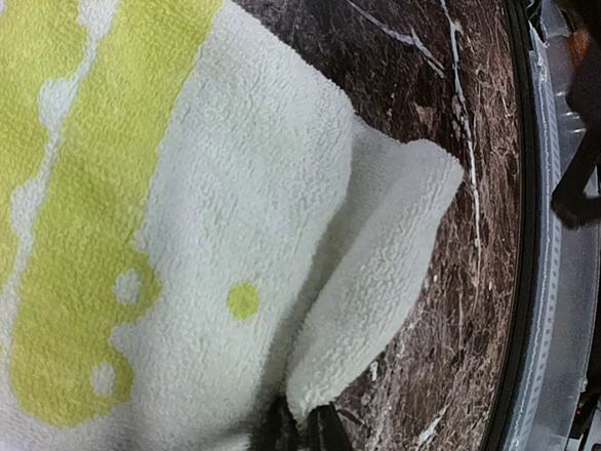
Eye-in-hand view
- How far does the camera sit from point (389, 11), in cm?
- About 14.1 cm
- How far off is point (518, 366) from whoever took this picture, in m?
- About 0.223 m
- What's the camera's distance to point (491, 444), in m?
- About 0.204 m
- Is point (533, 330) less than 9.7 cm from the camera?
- No
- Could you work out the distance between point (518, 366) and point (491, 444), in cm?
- About 6.4 cm
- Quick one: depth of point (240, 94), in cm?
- About 7.8 cm
